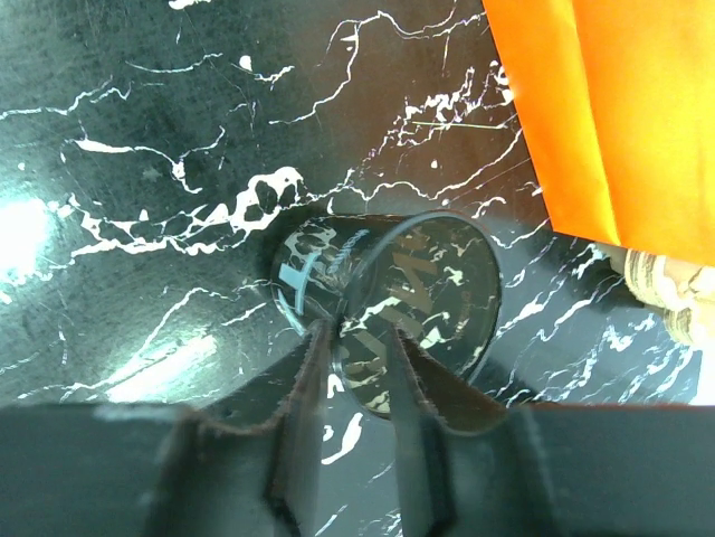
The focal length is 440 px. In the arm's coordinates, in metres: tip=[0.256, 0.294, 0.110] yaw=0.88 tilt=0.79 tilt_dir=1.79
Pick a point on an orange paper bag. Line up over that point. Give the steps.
Orange paper bag: pixel (611, 77)
Spot straight below the gripper: (313, 302)
Error right in the image ≈ 0.175 m
Error up in the image ≈ 0.095 m
Image right, in the arm's axes = (cos(yaw), sin(yaw)) = (cos(0.88), sin(0.88)) = (0.637, 0.771)
Image up, in the arm's axes = (-sin(yaw), cos(yaw)) = (-0.771, 0.637)
Move = error right × image right + error up × image up = 0.175 × (0.637, 0.771) + 0.095 × (-0.771, 0.637) = (0.038, 0.195) m
Target = tip + move = (0.256, 0.294) + (0.038, 0.195) = (0.294, 0.489) m
Distance to move = √(0.038² + 0.195²) = 0.199 m
Already lined up (within 0.02 m)? 0.199 ≥ 0.02, so no
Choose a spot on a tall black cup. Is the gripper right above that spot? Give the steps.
Tall black cup: pixel (420, 273)
Spot straight below the gripper: (313, 302)
Error right in the image ≈ 0.061 m
Error up in the image ≈ 0.001 m
Image right, in the arm's axes = (cos(yaw), sin(yaw)) = (cos(0.88), sin(0.88)) = (0.637, 0.771)
Image up, in the arm's axes = (-sin(yaw), cos(yaw)) = (-0.771, 0.637)
Move = error right × image right + error up × image up = 0.061 × (0.637, 0.771) + 0.001 × (-0.771, 0.637) = (0.038, 0.048) m
Target = tip + move = (0.256, 0.294) + (0.038, 0.048) = (0.294, 0.342) m
Distance to move = √(0.038² + 0.048²) = 0.061 m
Lined up (within 0.02 m)? 0.061 ≥ 0.02, so no
